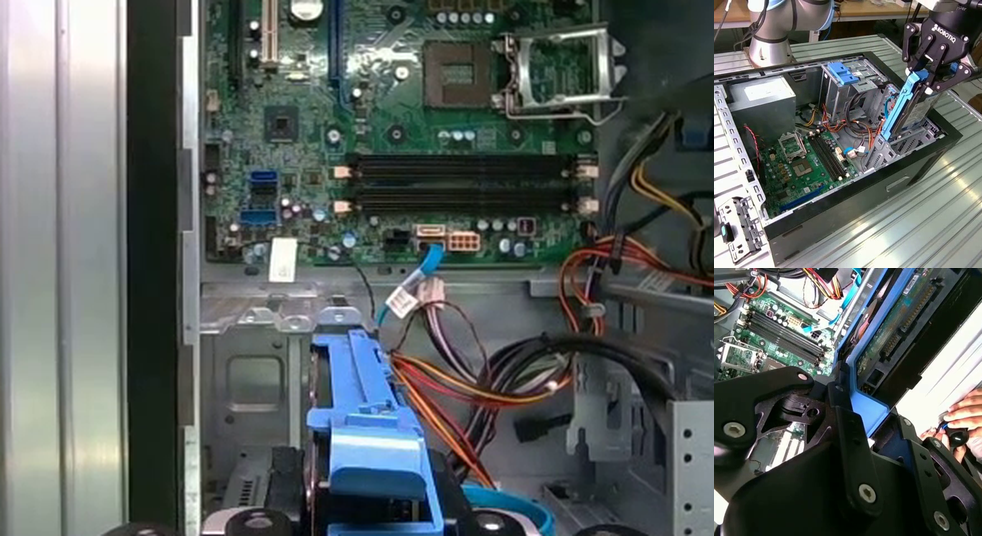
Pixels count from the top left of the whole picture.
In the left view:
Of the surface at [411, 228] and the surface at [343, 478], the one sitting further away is the surface at [411, 228].
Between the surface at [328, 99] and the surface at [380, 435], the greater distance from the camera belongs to the surface at [328, 99].
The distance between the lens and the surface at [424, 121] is 406 mm.
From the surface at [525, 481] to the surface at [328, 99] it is 276 mm.
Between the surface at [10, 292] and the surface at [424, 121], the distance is 288 mm.
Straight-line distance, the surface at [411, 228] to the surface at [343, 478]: 294 mm.
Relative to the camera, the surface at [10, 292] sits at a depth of 410 mm.
